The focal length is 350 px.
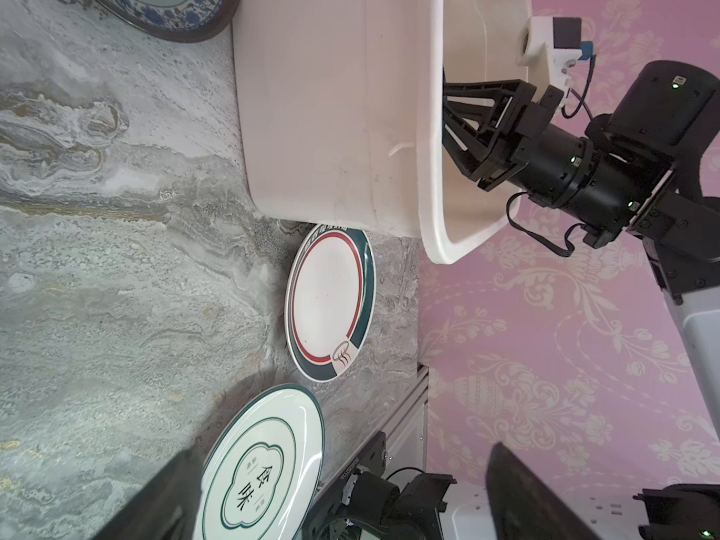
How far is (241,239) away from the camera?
308 millimetres

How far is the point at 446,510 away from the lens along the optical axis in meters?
0.413

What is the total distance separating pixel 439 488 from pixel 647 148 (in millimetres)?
401

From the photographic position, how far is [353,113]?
0.220 meters

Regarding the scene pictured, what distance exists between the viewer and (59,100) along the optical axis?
0.188 metres

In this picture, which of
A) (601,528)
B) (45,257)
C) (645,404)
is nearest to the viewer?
(45,257)

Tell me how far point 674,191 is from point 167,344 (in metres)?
0.396

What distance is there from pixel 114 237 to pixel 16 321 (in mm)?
65

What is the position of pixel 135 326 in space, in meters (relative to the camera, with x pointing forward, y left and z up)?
(0.236, 0.154, -0.036)

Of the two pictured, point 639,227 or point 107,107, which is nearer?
point 107,107

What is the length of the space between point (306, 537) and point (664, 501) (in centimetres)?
36.5

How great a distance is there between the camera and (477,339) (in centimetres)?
71.0

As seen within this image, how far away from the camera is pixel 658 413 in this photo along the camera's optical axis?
584mm

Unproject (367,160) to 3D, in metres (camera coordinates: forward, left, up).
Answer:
(0.223, -0.004, 0.065)

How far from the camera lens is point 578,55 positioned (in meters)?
0.323

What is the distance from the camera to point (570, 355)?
24.92 inches

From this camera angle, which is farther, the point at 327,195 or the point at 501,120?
the point at 501,120

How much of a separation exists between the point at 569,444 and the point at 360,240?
53.8cm

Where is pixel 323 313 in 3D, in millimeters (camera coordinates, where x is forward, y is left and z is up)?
(420, 45, -48)

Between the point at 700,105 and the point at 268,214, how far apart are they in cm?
34.8

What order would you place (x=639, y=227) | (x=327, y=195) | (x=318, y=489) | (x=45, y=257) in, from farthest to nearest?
(x=318, y=489)
(x=639, y=227)
(x=327, y=195)
(x=45, y=257)

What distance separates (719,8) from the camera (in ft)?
1.547

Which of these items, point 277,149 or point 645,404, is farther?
point 645,404
